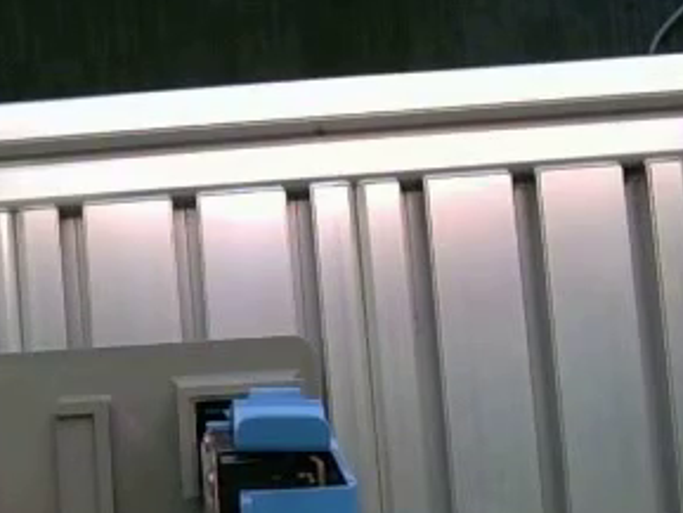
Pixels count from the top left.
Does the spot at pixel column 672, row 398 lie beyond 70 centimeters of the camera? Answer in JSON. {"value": false}
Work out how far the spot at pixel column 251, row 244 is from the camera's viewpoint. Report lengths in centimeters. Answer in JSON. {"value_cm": 32}
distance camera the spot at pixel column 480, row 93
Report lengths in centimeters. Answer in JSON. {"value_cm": 34}
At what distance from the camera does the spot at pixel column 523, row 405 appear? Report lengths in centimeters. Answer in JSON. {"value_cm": 33}
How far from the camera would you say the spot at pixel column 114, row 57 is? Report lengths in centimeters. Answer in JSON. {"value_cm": 115}
